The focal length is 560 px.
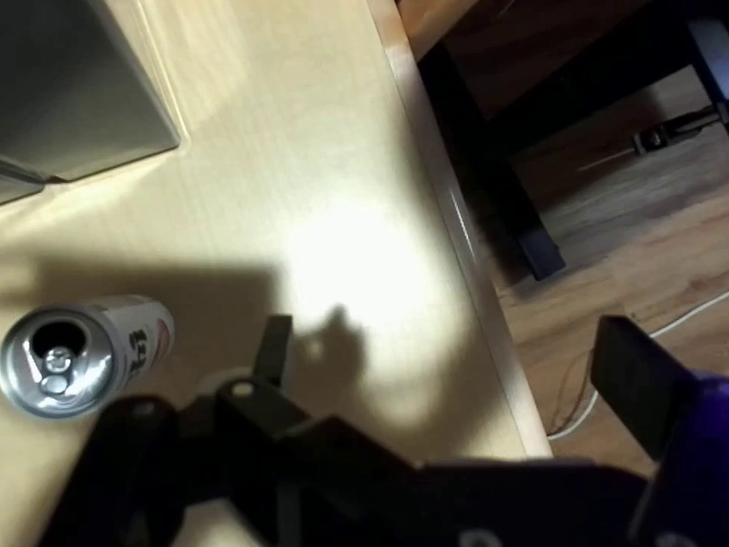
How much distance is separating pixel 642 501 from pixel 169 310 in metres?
0.37

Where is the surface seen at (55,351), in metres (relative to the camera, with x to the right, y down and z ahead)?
(-0.146, 0.037, 0.257)

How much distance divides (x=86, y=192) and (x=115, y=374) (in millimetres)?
190

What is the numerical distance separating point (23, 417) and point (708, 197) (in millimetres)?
1446

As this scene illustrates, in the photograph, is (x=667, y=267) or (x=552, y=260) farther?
(x=667, y=267)

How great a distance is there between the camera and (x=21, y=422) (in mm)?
386

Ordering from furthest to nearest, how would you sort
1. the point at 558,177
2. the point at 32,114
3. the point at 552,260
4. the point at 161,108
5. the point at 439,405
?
the point at 558,177 → the point at 552,260 → the point at 439,405 → the point at 161,108 → the point at 32,114

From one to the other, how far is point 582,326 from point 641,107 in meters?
0.53

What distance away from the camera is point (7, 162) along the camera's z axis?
12.00 inches

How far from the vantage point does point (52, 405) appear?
25.2 centimetres

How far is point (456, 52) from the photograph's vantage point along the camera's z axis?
1250 mm

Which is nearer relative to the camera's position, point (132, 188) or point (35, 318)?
point (35, 318)

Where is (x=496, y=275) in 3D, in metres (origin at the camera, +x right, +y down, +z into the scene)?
(0.296, 0.004, 1.277)

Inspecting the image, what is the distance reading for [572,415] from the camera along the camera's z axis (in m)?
1.29

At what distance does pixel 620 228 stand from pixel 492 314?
100.1cm

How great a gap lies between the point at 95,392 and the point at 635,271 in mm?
1300

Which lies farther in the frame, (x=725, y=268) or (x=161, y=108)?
(x=725, y=268)

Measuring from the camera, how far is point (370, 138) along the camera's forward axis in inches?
16.99

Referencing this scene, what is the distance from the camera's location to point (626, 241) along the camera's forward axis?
131.5 cm

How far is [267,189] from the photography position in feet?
1.37

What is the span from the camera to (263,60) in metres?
0.42

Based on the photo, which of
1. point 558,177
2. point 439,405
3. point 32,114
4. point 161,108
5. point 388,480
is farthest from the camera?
point 558,177

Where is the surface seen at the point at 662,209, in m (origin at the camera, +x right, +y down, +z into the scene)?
(0.688, -0.149, 1.329)
